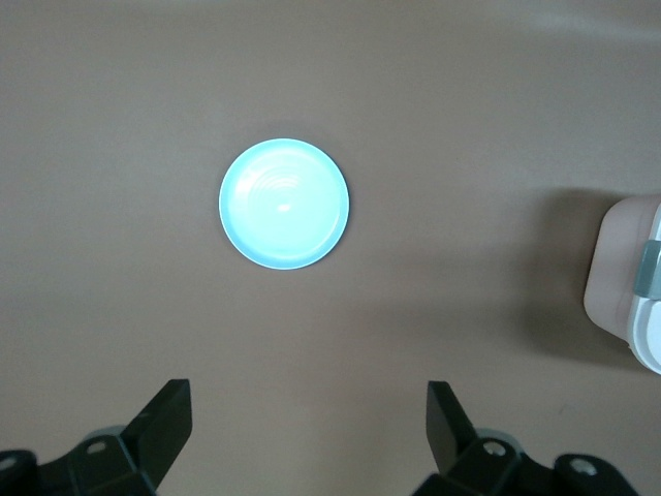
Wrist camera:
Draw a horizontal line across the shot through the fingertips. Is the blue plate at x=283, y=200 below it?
no
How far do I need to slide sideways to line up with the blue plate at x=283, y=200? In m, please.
0.064 meters left
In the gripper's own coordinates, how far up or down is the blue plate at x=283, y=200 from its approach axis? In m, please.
0.100 meters up
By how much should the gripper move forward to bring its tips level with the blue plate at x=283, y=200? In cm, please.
42.8 centimeters
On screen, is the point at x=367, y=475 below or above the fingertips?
below
